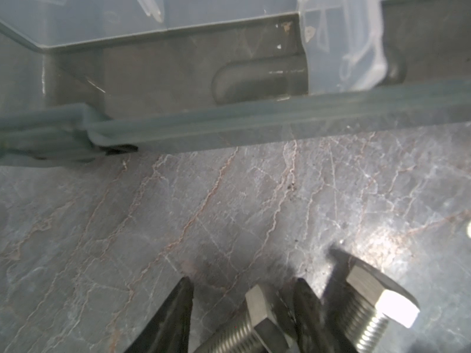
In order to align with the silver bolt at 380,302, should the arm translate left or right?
Right, that's it.
